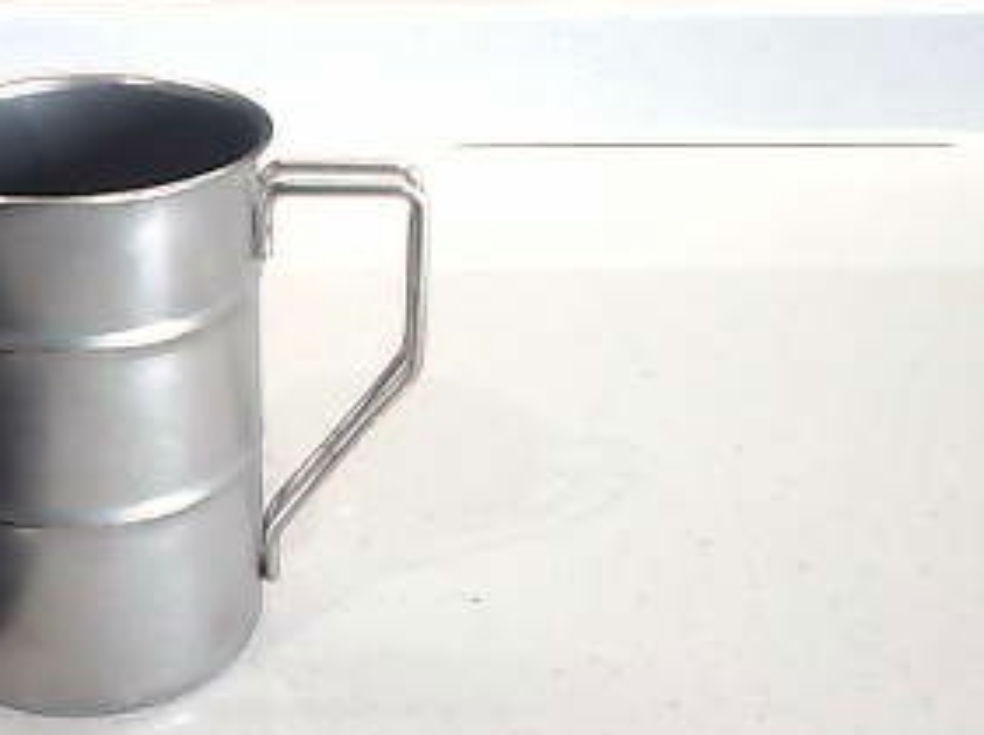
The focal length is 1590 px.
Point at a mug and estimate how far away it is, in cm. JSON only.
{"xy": [75, 218], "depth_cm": 26.2}
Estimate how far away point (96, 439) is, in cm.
27.9
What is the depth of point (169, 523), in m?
0.291
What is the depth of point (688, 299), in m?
0.481
